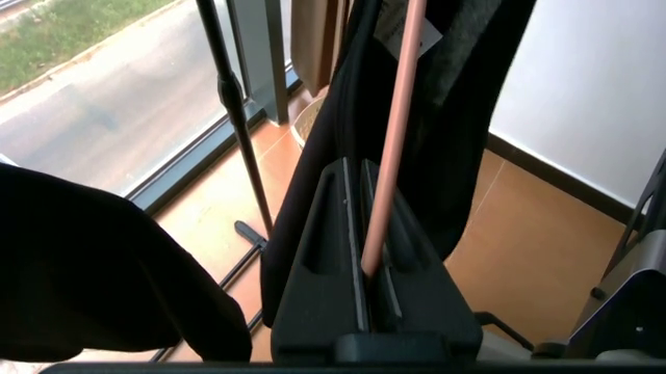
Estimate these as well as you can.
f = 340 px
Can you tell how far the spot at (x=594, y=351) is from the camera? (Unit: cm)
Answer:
I'd say 30.1 cm.
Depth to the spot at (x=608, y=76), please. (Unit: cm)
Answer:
The camera is 103.5 cm from the spot at (x=608, y=76).
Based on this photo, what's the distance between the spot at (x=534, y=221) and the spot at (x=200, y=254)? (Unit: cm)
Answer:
128.6 cm
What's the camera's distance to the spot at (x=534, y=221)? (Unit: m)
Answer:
Roughly 1.333 m.
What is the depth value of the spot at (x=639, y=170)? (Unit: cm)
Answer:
The spot at (x=639, y=170) sits about 117.4 cm away.
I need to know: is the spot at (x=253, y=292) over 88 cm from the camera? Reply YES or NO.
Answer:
YES
